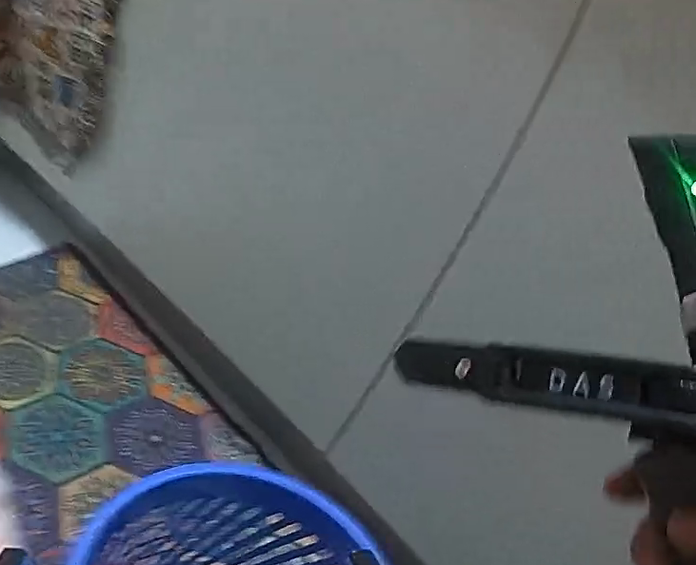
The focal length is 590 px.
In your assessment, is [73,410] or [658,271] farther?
[73,410]

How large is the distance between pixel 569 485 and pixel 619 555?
0.303 ft

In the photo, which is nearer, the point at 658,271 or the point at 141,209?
the point at 658,271

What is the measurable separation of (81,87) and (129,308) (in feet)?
1.167

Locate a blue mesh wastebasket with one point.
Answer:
(296, 506)

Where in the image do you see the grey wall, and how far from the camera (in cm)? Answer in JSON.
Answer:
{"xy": [387, 107], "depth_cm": 54.4}

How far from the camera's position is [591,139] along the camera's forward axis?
447 millimetres

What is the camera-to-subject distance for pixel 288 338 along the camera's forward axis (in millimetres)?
690

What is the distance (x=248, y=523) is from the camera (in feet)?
1.578

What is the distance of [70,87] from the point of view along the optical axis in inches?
29.61

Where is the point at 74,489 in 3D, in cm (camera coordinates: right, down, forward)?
(-31.2, 23.7, 59.2)

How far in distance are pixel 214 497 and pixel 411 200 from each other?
32.6cm

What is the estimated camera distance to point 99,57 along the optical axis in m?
0.723

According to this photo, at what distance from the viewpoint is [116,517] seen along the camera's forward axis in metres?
0.352

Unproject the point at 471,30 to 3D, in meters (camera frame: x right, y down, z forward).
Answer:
(0.119, -0.221, 0.477)

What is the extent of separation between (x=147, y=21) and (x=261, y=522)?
24.29 inches

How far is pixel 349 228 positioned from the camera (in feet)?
1.983

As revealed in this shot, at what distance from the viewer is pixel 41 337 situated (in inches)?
29.65

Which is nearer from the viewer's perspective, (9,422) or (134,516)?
(134,516)
